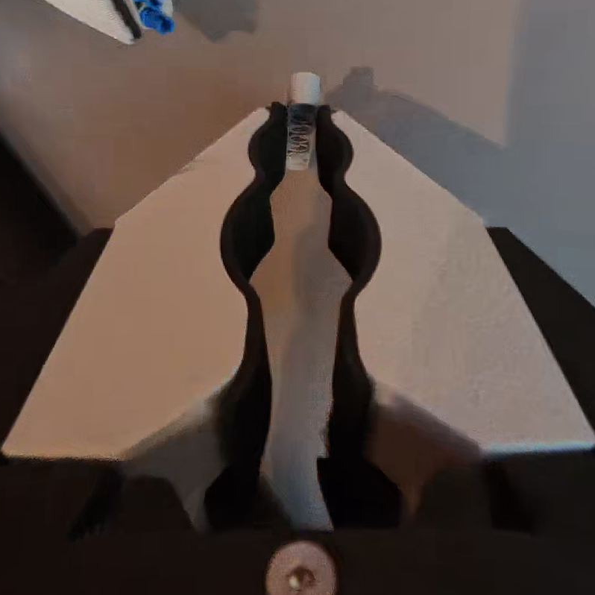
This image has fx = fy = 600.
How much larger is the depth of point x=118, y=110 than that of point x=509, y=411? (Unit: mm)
152 millimetres behind.

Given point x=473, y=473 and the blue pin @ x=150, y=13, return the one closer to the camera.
The closer one is point x=473, y=473.

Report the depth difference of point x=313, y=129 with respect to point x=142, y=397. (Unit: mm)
69 millimetres more distance.

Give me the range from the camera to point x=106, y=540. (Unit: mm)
I'd say 60 millimetres.

